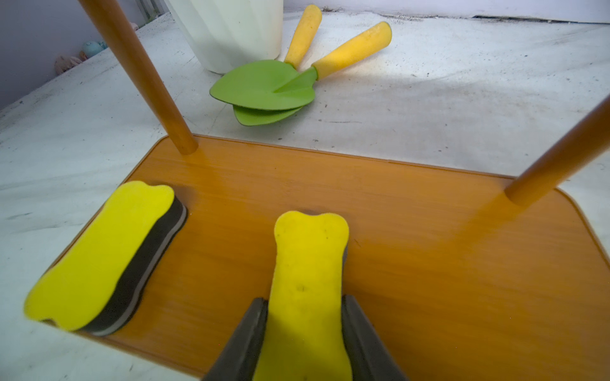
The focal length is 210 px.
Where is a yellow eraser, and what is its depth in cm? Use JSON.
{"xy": [87, 292], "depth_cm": 9.6}
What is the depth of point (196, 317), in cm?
10.6
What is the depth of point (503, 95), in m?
0.211
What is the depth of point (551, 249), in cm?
11.6
